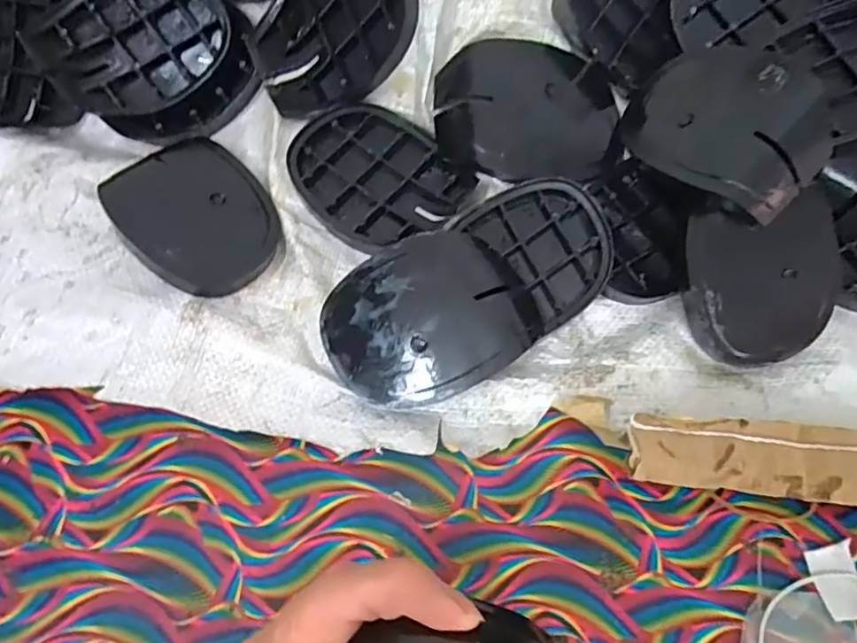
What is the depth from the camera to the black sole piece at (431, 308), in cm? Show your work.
Edge pixels: (334, 369), (514, 269)
Actual size parallel to the image plane ≈ 11.7 cm
Size in the image = √((514 − 334)² + (369 − 269)²) = 206 px
Focal length ≈ 580 px
Depth = focal length × actual size / size in the image = 580 × 11.7 / 206 = 32.9 cm
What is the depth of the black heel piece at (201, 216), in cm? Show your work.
Edge pixels: (155, 151), (240, 289)
Actual size parallel to the image plane ≈ 10.1 cm
Size in the image = √((240 − 155)² + (289 − 151)²) = 162 px
Depth = focal length × actual size / size in the image = 580 × 10.1 / 162 = 36.2 cm
